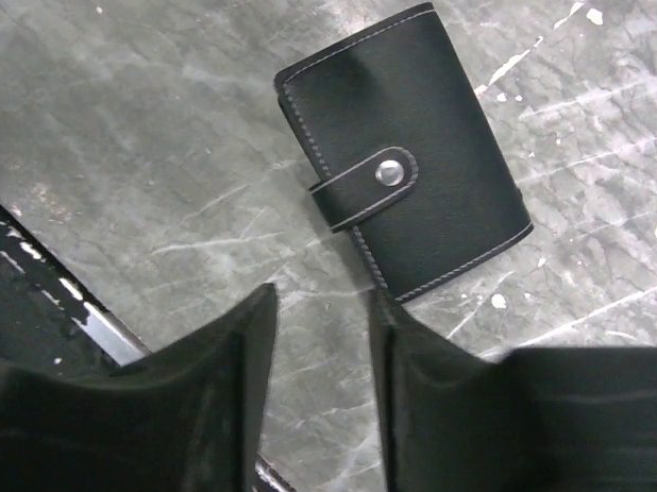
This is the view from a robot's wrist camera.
depth reading for the card holder located at <405, 209> (m) ... 0.17
the spot at pixel <489, 151> range from camera (m) ... 0.17
depth to the spot at pixel <367, 260> (m) ... 0.17
the spot at pixel <326, 257> to the card holder located at <405, 209> straight line (m) ... 0.04
lens-to-spot at pixel <373, 175> distance (m) ... 0.16
